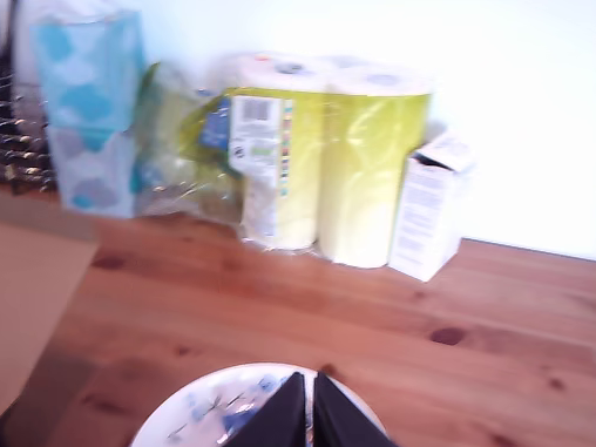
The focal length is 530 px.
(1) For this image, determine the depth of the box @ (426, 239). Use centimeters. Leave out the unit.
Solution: 62.1
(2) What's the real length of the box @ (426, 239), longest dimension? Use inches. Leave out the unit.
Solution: 6.8
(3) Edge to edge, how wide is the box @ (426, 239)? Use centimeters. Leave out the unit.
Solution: 7.0
